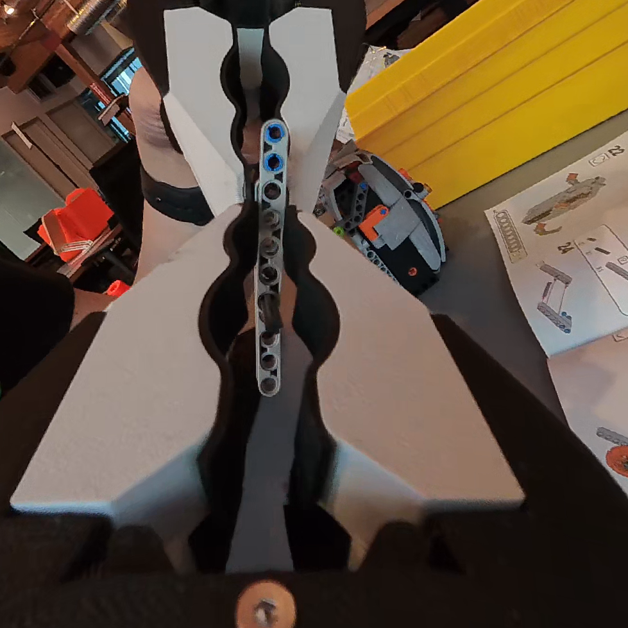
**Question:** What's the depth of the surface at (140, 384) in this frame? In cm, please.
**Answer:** 8.0 cm

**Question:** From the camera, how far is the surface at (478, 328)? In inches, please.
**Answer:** 13.3 in

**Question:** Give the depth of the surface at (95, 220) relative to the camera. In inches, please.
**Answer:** 123.0 in

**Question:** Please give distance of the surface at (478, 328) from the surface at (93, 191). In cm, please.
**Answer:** 339.3 cm

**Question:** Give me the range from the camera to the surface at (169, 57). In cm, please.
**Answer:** 16.9 cm

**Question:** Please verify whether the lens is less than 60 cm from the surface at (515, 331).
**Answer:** Yes

